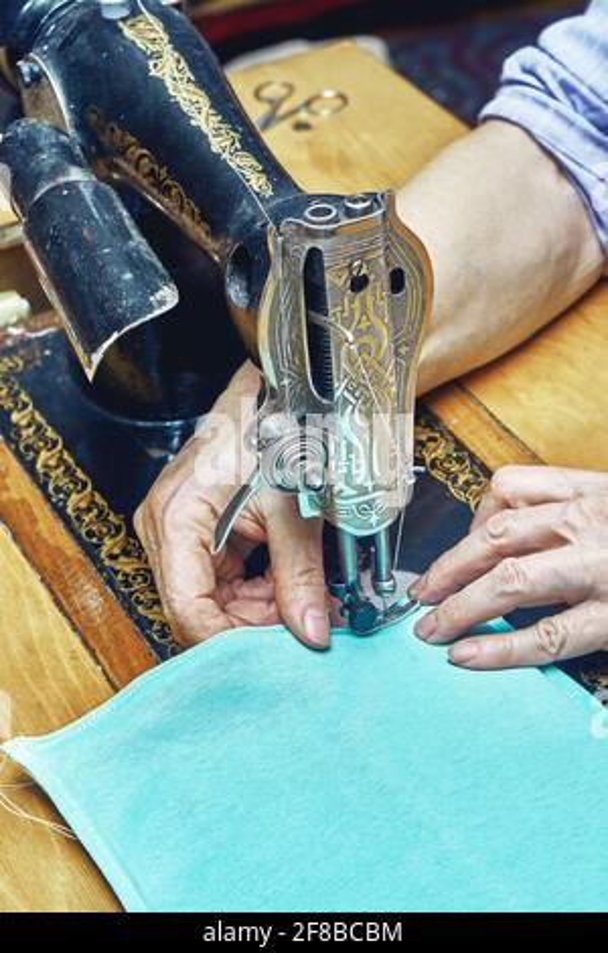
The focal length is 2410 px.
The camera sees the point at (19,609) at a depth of 101.5 centimetres.
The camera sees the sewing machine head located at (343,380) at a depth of 88.9 centimetres.
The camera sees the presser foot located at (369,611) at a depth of 97.4 centimetres.
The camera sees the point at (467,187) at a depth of 112.1 centimetres.
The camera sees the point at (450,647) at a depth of 96.5 centimetres.
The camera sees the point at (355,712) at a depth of 94.2 centimetres.
